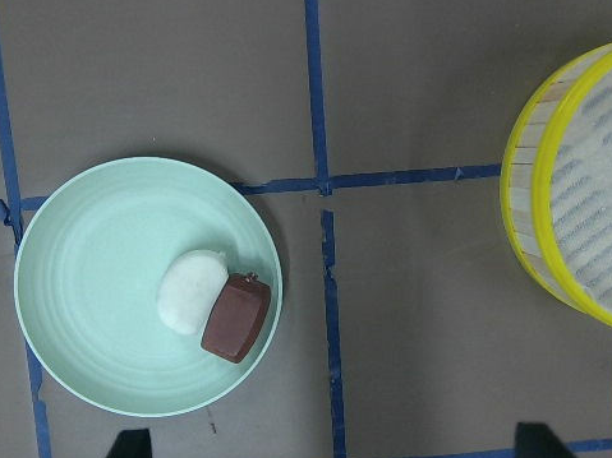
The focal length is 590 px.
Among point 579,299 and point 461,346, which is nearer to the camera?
point 579,299

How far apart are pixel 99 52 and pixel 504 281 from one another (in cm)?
36.6

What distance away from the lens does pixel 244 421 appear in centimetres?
48.7

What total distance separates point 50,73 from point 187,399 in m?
0.273

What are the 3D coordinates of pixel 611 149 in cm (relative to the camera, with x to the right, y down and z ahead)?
(22.8, -5.9, 45.1)

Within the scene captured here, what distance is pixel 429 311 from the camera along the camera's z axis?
48.7cm

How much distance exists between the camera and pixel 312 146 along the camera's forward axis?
464 mm

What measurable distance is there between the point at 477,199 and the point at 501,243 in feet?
0.135

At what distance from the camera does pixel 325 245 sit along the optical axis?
47.4 cm

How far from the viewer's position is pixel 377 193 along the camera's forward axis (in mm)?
472

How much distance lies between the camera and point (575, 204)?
17.85 inches

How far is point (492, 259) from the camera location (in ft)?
1.591

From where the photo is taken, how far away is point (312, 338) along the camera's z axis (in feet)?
1.583

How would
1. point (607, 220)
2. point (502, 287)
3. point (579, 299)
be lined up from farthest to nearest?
point (502, 287)
point (607, 220)
point (579, 299)

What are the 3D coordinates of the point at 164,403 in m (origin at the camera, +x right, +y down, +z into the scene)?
(-0.111, 0.137, 0.460)

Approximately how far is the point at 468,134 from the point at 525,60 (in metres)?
0.071

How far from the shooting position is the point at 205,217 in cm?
45.9

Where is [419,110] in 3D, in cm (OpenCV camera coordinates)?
(8.9, -9.3, 46.6)

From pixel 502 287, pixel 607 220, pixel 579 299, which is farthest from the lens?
pixel 502 287

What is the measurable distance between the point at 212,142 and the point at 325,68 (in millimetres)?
104

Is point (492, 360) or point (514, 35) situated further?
point (492, 360)

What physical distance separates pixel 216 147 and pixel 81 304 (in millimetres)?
163

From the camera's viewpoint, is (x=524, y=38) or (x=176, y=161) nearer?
(x=176, y=161)
